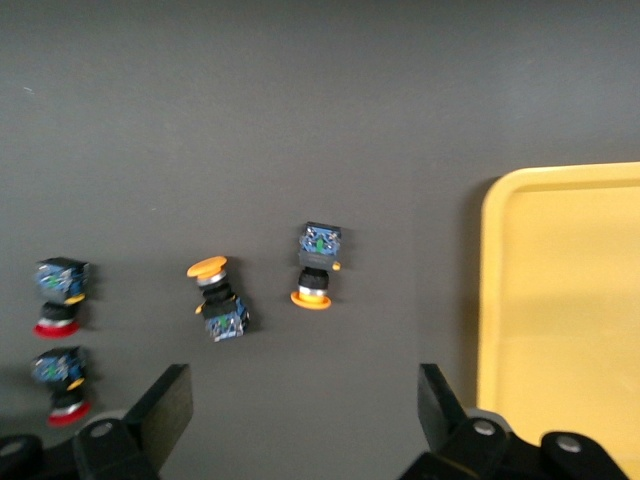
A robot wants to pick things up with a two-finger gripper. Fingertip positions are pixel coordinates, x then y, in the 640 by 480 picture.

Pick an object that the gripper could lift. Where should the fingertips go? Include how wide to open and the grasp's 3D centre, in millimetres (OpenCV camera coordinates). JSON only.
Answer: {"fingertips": [[182, 297], [261, 289]], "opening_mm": 84, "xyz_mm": [-104, 54, 397]}

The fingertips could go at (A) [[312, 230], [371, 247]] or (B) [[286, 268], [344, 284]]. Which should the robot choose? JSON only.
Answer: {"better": "B", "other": "finger_hits_object"}

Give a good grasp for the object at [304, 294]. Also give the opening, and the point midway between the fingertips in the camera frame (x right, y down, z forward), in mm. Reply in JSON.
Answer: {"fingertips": [[291, 257], [350, 268]], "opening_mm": 59, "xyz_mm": [-2, 21, 383]}

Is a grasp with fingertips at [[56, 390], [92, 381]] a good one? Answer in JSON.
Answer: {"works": true}

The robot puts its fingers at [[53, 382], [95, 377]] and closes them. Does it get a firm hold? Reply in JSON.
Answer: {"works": true}

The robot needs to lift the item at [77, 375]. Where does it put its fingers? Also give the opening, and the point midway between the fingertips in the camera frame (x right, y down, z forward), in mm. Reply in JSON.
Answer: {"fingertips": [[47, 392], [102, 380]], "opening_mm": 71, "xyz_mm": [-281, 165, 434]}

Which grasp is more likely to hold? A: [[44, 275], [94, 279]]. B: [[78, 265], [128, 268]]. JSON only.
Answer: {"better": "A", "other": "finger_hits_object"}

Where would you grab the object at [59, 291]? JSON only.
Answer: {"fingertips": [[34, 277], [105, 286]]}

